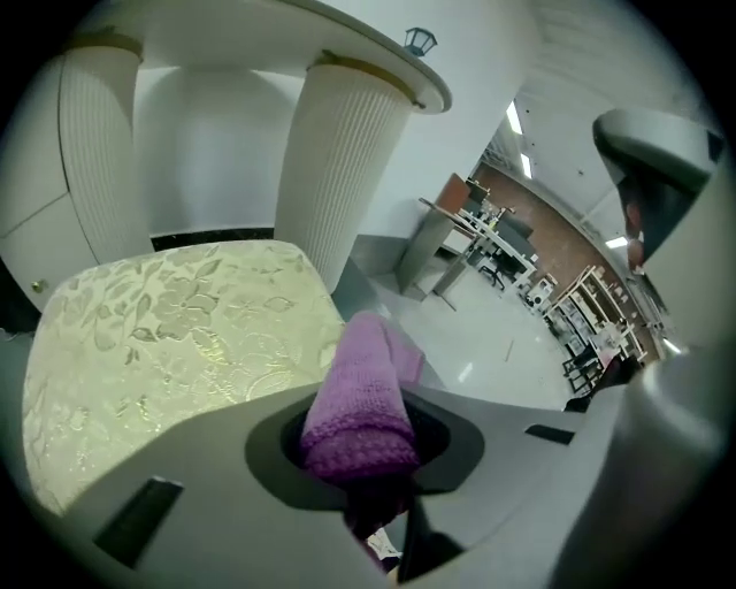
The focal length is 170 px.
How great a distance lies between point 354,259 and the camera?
4.152 ft

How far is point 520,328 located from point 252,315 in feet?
10.470

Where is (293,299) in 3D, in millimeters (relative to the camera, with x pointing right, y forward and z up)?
(-60, 142, -4)

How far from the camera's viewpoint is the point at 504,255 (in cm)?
270.1

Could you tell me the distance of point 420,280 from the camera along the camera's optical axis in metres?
1.391

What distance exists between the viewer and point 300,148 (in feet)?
1.014

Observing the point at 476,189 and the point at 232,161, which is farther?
the point at 476,189

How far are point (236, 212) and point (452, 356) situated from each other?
5.326 feet

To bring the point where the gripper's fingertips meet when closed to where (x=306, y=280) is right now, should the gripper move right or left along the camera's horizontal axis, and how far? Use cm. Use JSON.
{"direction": "left", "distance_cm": 6.5}

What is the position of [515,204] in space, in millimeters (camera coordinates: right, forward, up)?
(4248, 3641, 2565)

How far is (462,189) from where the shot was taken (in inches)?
49.22

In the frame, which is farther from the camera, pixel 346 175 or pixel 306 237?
pixel 306 237

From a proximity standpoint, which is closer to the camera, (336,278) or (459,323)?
(336,278)

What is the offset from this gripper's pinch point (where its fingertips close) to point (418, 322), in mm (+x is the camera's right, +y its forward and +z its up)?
(412, 1220, -165)

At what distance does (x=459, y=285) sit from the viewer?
6.890 feet

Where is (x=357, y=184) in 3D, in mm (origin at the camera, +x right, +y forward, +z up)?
(-19, 384, 271)

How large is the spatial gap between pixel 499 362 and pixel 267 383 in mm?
1992

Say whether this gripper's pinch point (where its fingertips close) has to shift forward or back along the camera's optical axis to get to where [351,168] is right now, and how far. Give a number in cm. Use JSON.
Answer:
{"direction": "forward", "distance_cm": 23.3}

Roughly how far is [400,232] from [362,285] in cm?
71.2

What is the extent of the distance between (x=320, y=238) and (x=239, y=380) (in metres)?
0.441

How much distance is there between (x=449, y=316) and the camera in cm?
154.9

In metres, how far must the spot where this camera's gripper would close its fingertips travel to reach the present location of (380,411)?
0.046

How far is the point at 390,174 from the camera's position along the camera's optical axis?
2.916 ft

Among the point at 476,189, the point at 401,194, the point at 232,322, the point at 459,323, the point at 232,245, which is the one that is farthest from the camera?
the point at 476,189

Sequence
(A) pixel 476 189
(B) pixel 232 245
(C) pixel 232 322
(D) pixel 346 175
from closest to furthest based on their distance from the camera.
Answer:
(C) pixel 232 322
(B) pixel 232 245
(D) pixel 346 175
(A) pixel 476 189

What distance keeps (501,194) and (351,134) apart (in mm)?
5889

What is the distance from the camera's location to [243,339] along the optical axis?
102 millimetres
